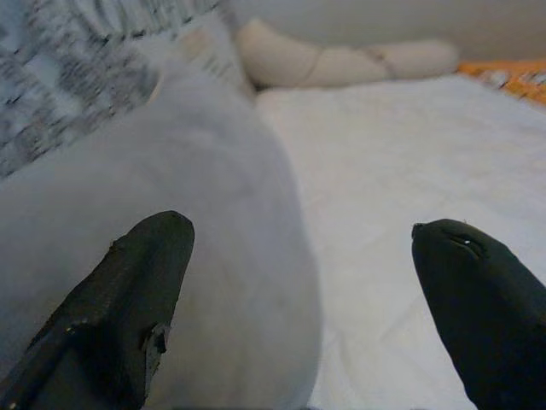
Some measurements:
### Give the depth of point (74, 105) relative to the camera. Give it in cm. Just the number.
29.3

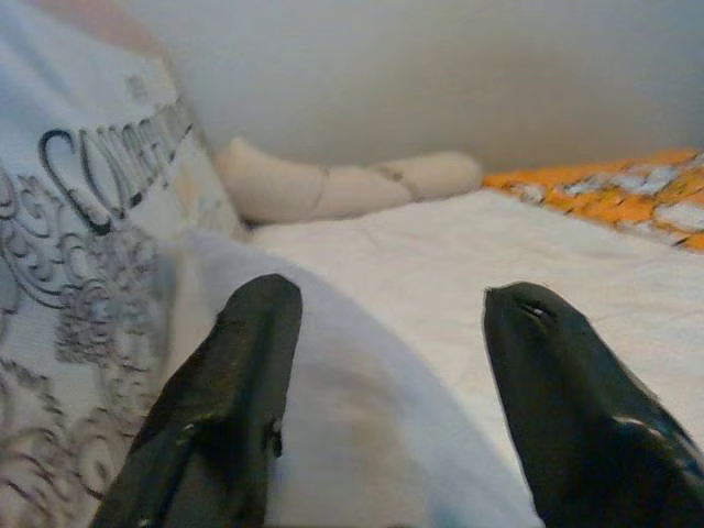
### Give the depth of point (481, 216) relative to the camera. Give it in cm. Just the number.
102.7

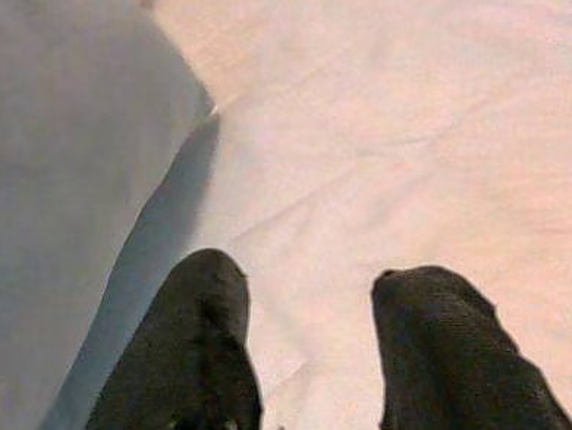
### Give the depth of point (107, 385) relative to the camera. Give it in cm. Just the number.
6.9

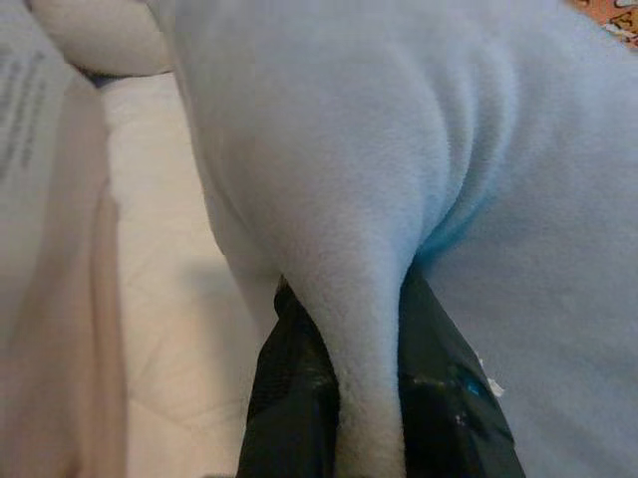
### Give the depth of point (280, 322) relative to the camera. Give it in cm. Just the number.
6.7

